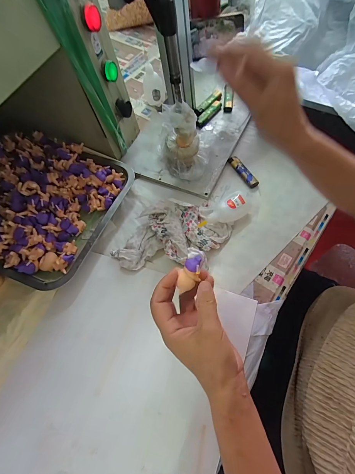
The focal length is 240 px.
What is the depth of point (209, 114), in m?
0.509
